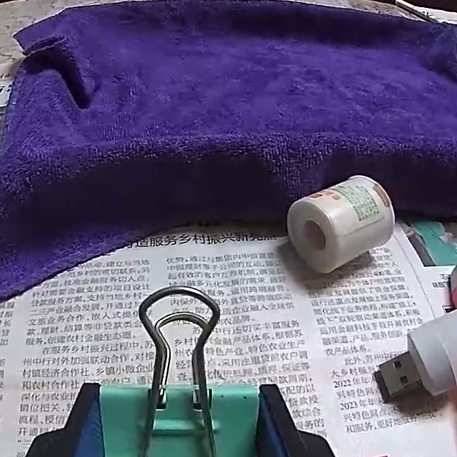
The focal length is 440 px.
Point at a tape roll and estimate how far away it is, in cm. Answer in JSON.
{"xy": [339, 222], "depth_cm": 14.2}
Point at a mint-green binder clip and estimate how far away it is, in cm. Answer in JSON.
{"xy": [179, 436], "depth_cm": 11.1}
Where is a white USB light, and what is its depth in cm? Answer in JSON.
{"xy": [432, 357], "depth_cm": 11.7}
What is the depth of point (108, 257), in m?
0.17
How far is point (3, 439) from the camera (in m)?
0.12
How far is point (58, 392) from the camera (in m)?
0.13
